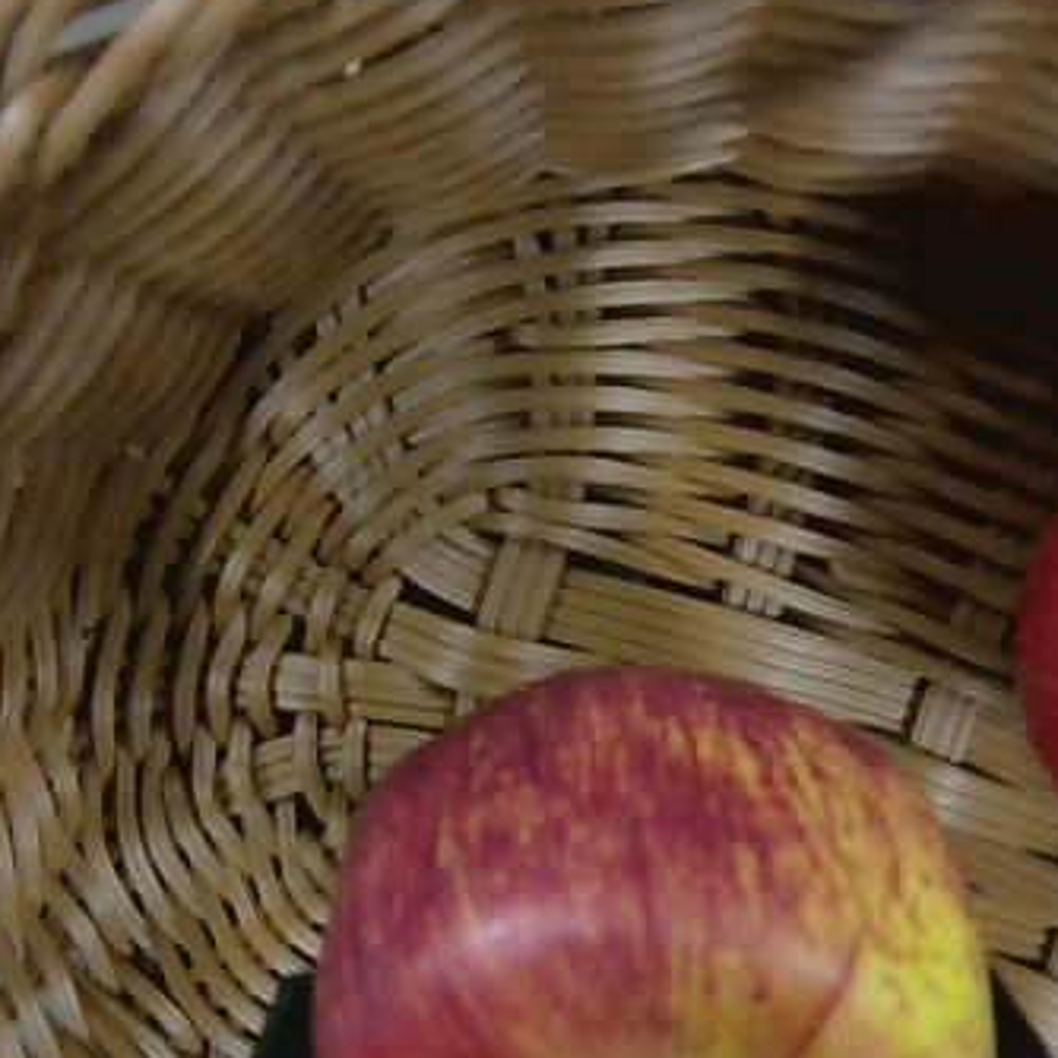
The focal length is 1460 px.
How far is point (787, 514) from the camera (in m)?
0.20
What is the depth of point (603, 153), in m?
0.18
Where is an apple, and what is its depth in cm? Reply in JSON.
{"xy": [657, 986], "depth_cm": 12.6}
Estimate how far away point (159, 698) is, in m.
0.20
